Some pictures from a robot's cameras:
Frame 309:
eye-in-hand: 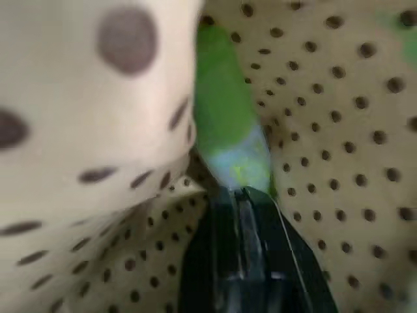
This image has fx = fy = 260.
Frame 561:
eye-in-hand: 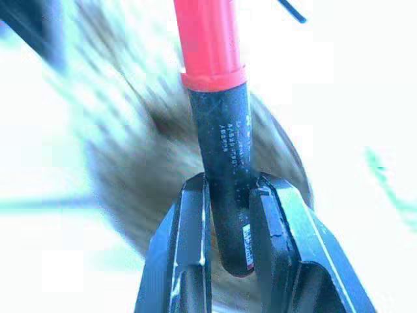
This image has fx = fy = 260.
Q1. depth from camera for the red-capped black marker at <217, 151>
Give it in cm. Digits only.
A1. 8.2

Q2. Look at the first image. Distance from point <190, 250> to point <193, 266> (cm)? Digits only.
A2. 0.5

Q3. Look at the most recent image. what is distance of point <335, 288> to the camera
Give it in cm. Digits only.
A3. 5.4

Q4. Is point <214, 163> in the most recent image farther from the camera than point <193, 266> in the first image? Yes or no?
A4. yes

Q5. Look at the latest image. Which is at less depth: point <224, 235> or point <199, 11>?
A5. point <199, 11>

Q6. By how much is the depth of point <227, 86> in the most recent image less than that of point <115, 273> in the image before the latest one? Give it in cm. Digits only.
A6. 2.5

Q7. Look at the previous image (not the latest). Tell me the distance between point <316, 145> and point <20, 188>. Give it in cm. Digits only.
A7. 9.2

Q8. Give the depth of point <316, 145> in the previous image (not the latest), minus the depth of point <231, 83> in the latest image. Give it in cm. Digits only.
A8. 2.6

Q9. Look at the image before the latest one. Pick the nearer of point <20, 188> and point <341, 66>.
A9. point <20, 188>

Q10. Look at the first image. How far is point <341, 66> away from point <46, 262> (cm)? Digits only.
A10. 9.7

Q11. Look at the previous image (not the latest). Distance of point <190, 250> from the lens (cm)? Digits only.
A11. 6.6

